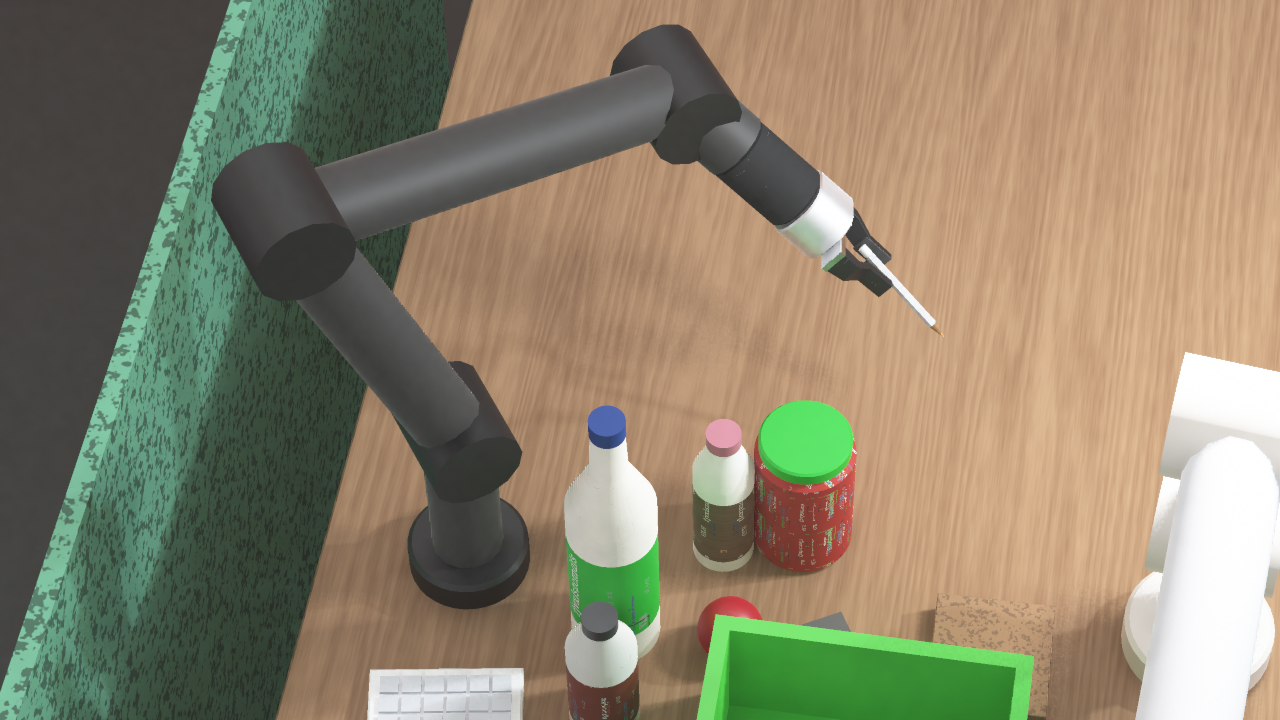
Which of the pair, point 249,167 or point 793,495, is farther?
point 793,495

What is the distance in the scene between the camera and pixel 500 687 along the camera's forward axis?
9.178 feet

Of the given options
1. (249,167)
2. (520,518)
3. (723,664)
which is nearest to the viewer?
(249,167)

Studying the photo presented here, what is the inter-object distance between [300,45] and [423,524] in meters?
0.678

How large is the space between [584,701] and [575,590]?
0.095m

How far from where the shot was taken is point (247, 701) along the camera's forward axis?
3.485 meters

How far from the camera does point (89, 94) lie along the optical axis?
446.6cm

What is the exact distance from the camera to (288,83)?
3320 millimetres

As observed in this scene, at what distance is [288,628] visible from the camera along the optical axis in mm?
3642

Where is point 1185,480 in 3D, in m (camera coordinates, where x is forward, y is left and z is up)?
(2.450, -0.402, -0.089)

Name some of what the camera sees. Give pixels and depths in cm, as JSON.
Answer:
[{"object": "bottle", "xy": [723, 499], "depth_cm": 279.5}, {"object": "jar", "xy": [804, 486], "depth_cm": 277.8}]

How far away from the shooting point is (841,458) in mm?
2775

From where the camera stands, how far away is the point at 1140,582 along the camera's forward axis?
111.48 inches

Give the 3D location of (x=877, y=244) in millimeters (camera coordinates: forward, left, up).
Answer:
(2870, -205, 100)

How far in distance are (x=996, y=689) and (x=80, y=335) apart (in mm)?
1835

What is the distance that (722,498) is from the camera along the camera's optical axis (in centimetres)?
279.4

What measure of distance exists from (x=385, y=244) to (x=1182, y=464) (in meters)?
1.620
